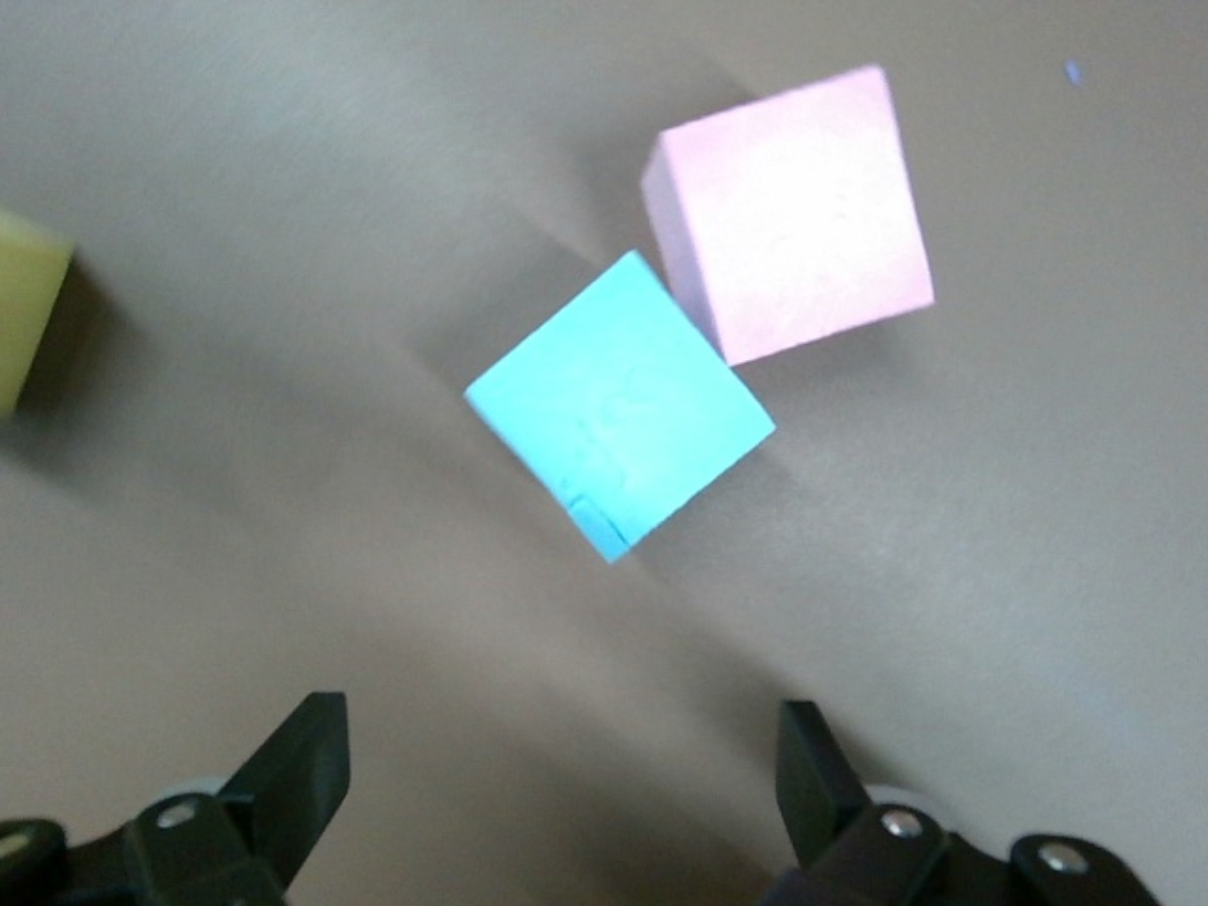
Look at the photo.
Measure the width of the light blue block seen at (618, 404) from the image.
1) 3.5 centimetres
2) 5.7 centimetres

2

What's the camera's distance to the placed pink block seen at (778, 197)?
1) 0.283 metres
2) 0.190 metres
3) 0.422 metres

2

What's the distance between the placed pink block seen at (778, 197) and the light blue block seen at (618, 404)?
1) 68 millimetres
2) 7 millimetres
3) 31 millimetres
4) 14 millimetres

1

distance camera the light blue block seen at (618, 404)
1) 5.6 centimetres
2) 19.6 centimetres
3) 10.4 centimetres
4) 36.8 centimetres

2

